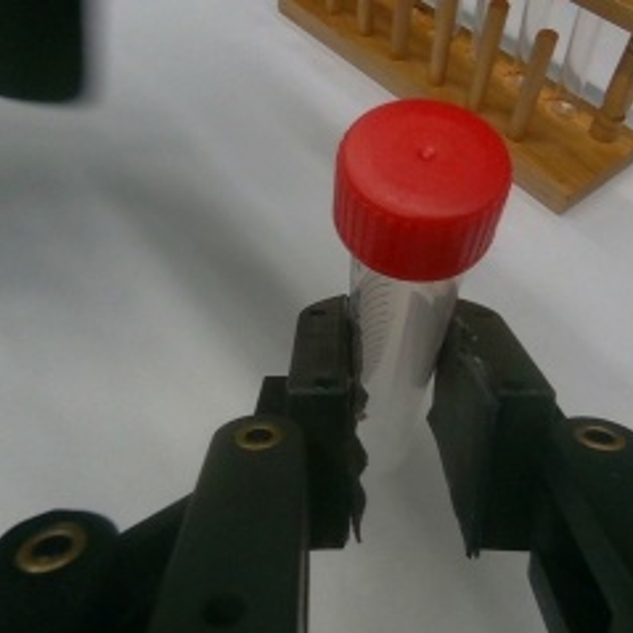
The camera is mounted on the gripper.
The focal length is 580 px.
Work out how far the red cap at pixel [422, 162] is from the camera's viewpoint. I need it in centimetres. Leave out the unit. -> 5.9
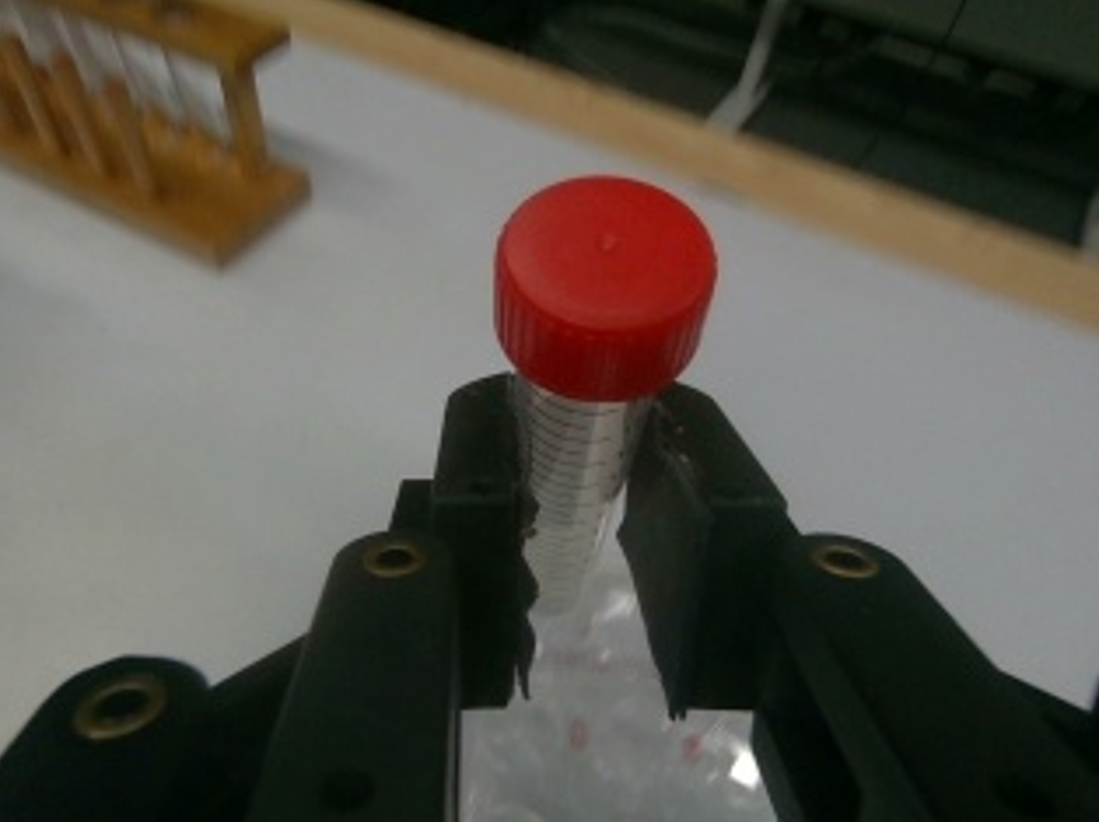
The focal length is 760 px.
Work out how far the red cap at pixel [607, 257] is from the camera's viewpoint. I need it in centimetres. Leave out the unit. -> 5.8
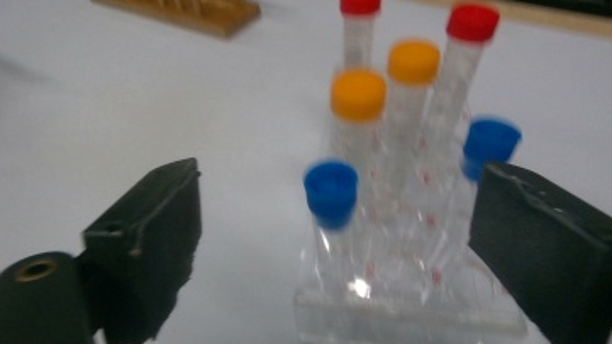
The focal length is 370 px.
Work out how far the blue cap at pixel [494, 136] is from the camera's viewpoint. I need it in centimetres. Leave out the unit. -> 12.0
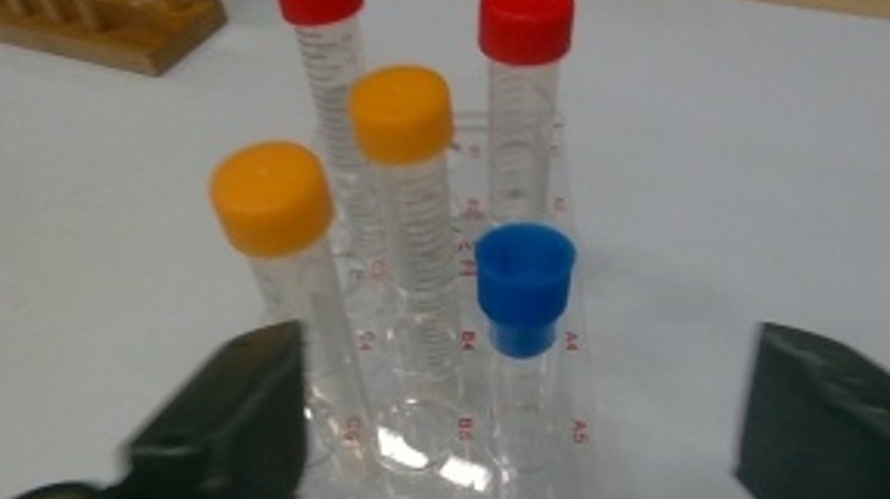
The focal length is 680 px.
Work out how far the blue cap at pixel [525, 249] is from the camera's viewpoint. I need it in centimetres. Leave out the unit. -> 11.0
